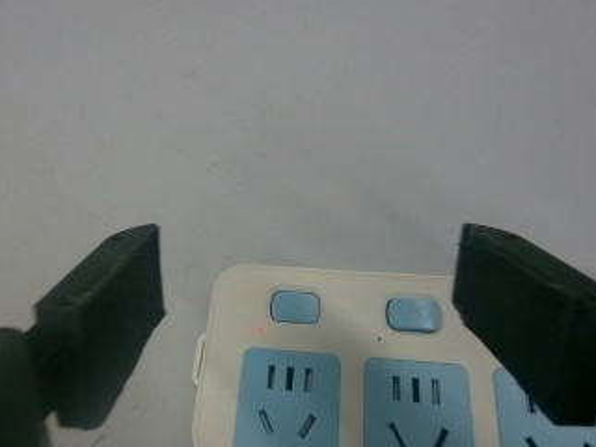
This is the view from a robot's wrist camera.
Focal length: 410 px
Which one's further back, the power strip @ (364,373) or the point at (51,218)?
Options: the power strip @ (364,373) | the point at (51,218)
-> the point at (51,218)
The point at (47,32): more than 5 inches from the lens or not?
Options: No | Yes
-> Yes
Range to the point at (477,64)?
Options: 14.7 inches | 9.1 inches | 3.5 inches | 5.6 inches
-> 9.1 inches
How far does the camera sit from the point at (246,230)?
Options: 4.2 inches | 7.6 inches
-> 7.6 inches
